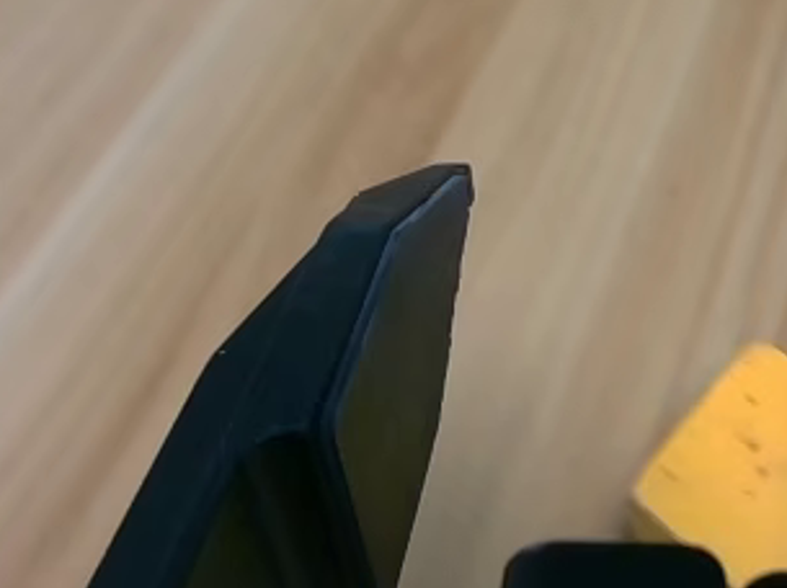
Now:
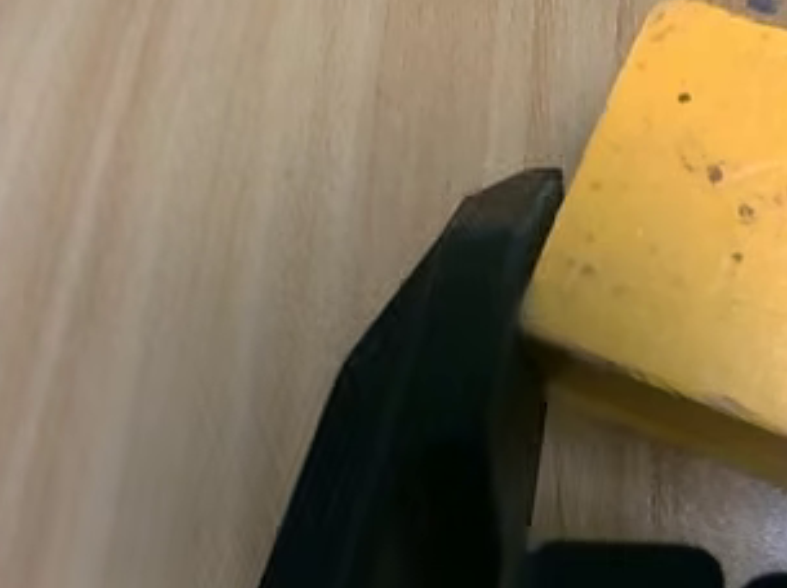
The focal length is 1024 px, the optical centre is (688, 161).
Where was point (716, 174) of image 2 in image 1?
[754, 447]
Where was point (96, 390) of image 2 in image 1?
hidden
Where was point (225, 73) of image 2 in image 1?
[499, 320]
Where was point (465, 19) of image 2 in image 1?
[646, 320]
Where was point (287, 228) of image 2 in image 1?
[510, 423]
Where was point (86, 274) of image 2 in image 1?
hidden
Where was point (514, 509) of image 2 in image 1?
on the gripper
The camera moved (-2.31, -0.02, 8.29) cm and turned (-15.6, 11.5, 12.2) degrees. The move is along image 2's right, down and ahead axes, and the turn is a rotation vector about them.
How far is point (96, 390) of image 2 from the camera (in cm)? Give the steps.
Match in image 1: hidden, so can't triangulate
Depth ~ 12.6 cm
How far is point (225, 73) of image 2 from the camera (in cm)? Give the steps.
Match in image 1: (499, 320)
Lens distortion: small
Corrected for the turn = (499, 320) rotated by (15.6, -11.5, -12.2) degrees = (289, 103)
Shift in x = 289 - 225 = 64 px
Pixels from centre = 289 - 688 = -399 px
Depth = (focal length * move right - pixels from centre * move ahead) / shift = (1024 * (-2.31) - (-399) * 8.29) / 64 = (-2365.44 - (-3307.71)) / 64 = 942.27 / 64 = 14.7 cm
